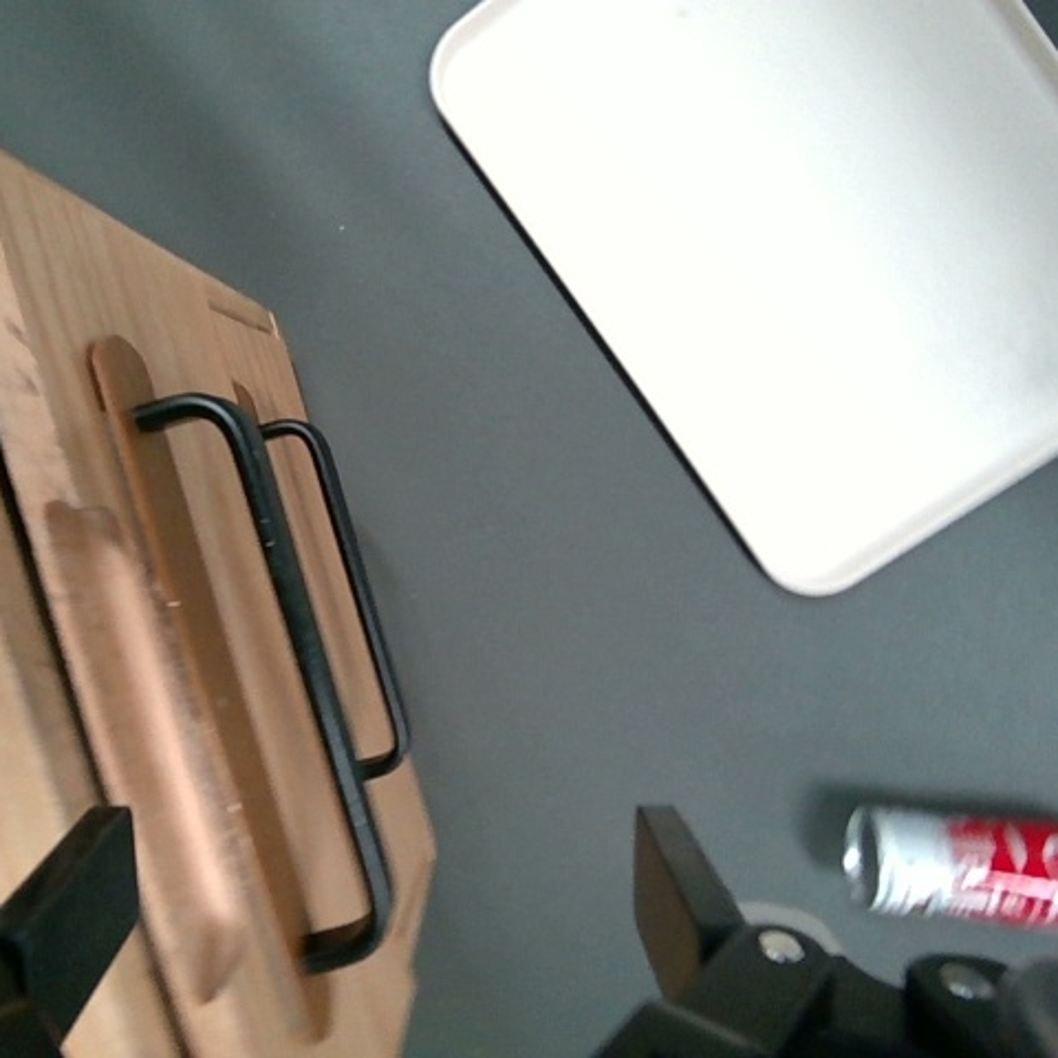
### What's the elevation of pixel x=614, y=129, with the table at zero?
0 mm

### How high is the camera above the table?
504 mm

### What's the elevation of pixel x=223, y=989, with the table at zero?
315 mm

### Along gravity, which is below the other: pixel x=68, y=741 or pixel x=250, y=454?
pixel x=250, y=454

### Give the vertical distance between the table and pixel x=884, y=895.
41 mm

